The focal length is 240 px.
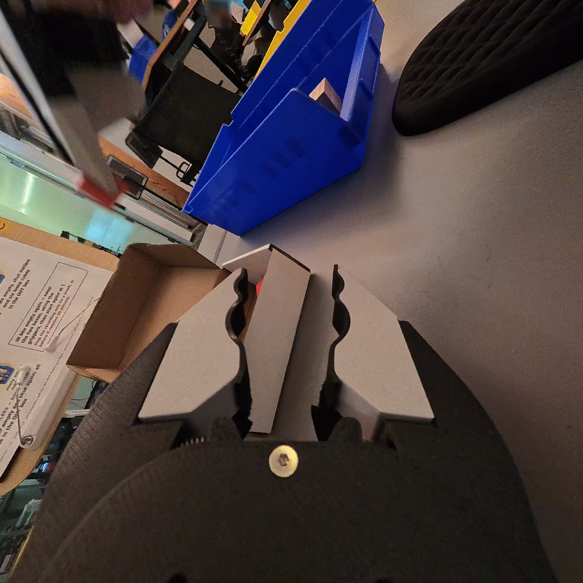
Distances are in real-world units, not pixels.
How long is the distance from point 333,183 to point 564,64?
18.2 cm

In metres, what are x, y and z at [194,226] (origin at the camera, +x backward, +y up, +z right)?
(-4.573, 1.206, -1.808)

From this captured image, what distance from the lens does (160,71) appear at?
186.0 cm

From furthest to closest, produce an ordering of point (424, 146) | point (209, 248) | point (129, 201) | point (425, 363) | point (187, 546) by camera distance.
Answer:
point (129, 201) → point (209, 248) → point (424, 146) → point (425, 363) → point (187, 546)

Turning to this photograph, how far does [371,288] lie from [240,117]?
0.432m

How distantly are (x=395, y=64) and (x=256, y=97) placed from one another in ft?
0.726

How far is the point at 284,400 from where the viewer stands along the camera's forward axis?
20.9cm

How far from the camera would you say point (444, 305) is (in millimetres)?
145

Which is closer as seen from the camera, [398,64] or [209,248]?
[398,64]

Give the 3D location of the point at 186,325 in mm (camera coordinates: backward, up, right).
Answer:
(-91, -13, -39)

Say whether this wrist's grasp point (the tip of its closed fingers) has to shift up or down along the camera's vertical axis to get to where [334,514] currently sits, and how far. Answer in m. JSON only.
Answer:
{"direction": "down", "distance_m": 0.054}

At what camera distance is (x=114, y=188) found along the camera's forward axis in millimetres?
183

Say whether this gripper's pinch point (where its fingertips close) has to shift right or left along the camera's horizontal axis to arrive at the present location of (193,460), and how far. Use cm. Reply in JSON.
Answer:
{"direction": "left", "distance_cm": 2.0}

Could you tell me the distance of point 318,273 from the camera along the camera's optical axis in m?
0.242

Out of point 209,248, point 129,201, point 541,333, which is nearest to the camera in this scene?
point 541,333

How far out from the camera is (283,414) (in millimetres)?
202

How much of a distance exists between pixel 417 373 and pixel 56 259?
496 millimetres

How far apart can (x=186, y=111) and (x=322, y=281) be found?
1.027 metres

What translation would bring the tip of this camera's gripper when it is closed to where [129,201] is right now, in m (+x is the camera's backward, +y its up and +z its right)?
(-3.526, 1.335, -2.436)

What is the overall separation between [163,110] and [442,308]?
3.645ft

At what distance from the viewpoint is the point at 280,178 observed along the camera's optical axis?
0.291m

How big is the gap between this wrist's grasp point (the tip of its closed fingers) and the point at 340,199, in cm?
15.1

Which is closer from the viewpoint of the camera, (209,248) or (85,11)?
(85,11)

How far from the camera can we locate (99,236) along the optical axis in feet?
12.961

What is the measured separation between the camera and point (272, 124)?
8.78 inches

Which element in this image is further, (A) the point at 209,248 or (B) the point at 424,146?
(A) the point at 209,248

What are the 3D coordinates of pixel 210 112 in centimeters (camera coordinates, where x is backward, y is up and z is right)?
(-94.8, 69.2, -31.5)
